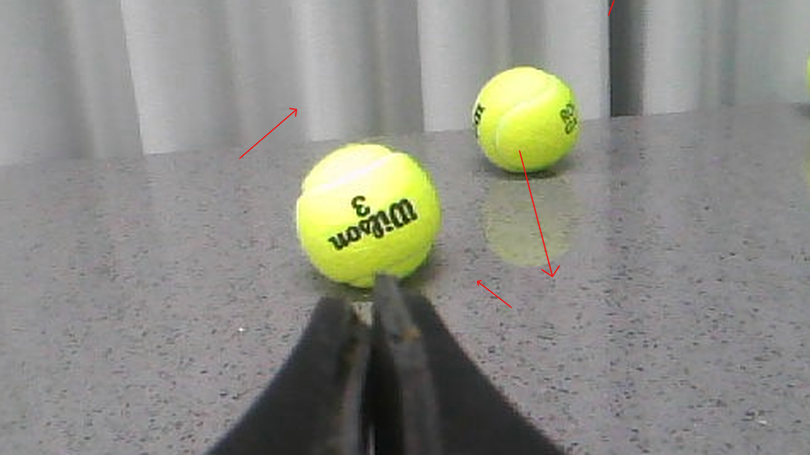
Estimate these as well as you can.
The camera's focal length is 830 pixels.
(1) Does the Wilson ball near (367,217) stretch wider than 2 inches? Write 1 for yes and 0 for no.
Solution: 1
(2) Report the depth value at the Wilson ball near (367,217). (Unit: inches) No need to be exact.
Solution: approx. 15 inches
